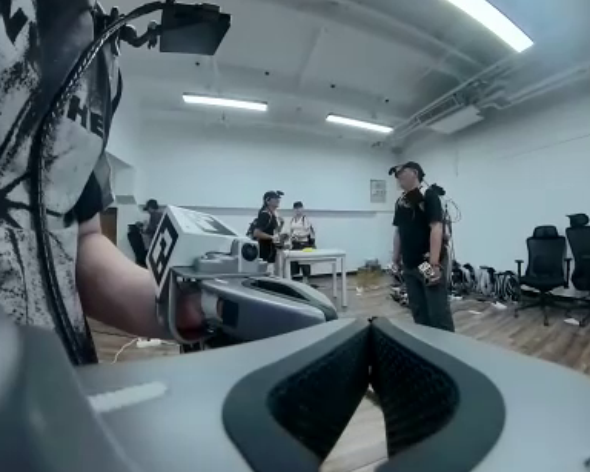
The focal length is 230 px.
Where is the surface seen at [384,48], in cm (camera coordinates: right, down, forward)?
(103.7, -251.8, 235.9)

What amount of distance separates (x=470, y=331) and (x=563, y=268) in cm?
145.2

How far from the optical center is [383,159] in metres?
5.157

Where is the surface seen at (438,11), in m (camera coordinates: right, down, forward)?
(1.441, -2.611, 1.590)

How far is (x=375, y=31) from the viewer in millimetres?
1970

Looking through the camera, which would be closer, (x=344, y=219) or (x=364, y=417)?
(x=364, y=417)

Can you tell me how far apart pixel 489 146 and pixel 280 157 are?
158.35 inches

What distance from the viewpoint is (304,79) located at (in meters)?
3.293

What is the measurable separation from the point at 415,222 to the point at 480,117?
2.831 m

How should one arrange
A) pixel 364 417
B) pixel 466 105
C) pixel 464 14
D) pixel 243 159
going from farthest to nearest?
1. pixel 243 159
2. pixel 466 105
3. pixel 464 14
4. pixel 364 417

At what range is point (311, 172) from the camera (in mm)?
4929

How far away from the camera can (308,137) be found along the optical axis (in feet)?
15.881

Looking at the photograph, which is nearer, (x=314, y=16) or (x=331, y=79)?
(x=314, y=16)

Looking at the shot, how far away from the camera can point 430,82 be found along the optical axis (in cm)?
279.8

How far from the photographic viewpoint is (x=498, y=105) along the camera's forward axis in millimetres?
2068

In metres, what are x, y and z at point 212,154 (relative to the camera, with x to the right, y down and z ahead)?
(-1.685, -1.556, 4.595)

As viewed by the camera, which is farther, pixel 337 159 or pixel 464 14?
pixel 337 159

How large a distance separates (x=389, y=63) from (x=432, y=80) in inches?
32.81

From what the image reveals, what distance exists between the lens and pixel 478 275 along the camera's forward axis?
285.4 centimetres

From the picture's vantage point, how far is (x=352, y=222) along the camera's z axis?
5175mm

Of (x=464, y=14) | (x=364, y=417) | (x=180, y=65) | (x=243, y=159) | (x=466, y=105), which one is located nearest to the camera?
(x=364, y=417)

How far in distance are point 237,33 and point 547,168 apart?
177.60 inches

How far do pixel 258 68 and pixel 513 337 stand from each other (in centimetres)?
471.1
